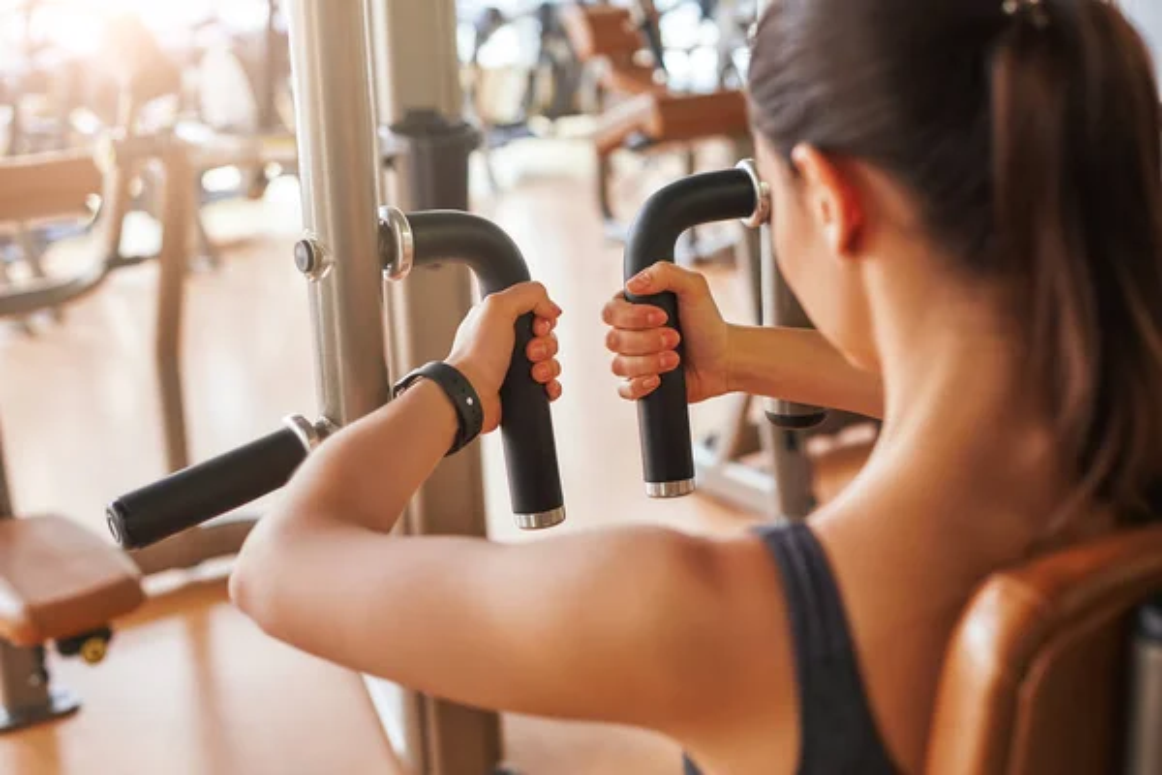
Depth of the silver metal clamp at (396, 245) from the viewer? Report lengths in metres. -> 1.47 meters
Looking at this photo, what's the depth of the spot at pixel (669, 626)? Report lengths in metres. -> 1.22 meters
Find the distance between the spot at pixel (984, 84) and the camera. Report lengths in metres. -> 1.21 meters
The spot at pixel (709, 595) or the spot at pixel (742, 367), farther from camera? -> the spot at pixel (742, 367)
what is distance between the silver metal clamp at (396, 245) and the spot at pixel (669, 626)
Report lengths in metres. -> 0.41 meters
